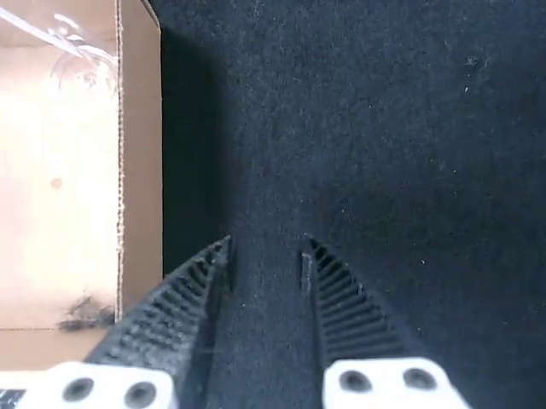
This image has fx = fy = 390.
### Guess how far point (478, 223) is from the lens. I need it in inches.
6.8

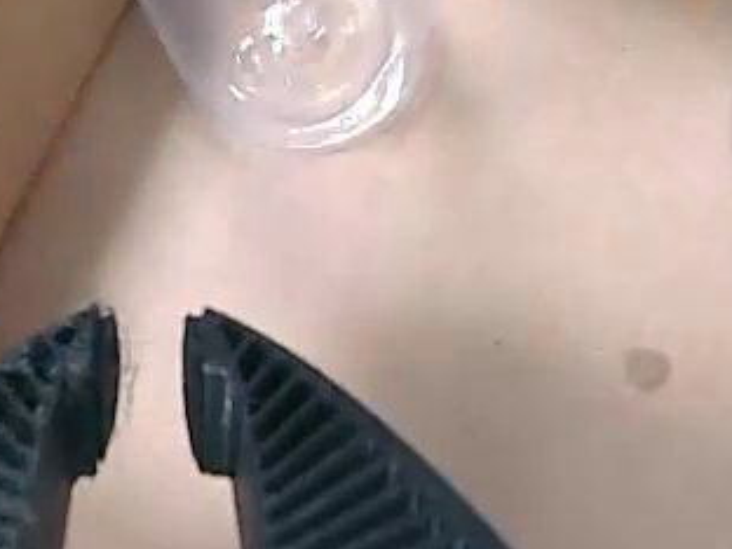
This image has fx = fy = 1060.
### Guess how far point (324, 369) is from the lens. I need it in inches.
6.7

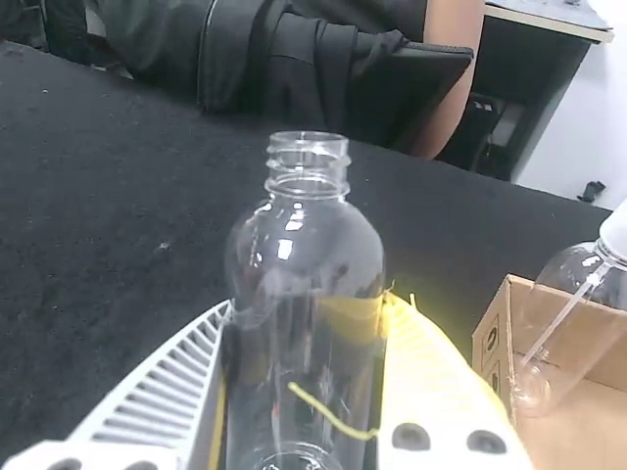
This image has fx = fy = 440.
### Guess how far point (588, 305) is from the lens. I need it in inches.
7.7

